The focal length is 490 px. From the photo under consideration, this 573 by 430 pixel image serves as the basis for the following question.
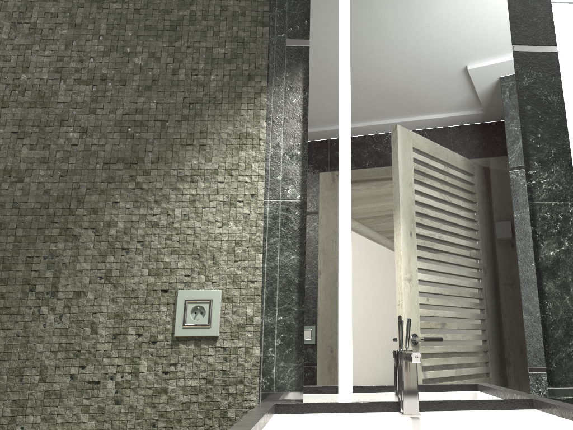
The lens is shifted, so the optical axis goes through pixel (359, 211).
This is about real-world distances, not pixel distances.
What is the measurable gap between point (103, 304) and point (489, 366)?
110cm

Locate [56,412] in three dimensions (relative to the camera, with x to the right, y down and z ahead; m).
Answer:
(-0.81, 0.54, 1.31)

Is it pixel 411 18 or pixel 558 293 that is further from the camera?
pixel 411 18

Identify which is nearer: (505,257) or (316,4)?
(505,257)

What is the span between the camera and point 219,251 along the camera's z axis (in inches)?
57.1

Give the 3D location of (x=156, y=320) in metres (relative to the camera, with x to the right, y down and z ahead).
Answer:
(-0.58, 0.31, 1.38)

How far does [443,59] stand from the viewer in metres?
1.61

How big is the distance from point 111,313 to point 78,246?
0.23m

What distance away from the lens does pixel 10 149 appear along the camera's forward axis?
149 centimetres

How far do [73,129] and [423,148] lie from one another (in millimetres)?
1093

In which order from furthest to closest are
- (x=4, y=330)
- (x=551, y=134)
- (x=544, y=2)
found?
(x=544, y=2), (x=551, y=134), (x=4, y=330)

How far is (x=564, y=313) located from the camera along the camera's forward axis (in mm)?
1464

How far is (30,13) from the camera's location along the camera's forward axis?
1.62 metres

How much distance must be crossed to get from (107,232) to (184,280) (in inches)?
10.8

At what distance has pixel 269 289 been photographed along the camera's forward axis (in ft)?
4.69

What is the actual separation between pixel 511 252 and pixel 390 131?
0.52 meters

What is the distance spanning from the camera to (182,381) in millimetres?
1349

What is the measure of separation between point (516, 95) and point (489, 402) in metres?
0.95

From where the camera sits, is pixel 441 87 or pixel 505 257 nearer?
pixel 505 257

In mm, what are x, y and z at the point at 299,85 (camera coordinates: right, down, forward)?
(-199, -414, 1609)

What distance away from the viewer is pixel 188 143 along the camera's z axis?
1.53 meters

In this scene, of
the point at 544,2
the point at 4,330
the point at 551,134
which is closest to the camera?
the point at 4,330

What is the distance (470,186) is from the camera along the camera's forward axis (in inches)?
59.2
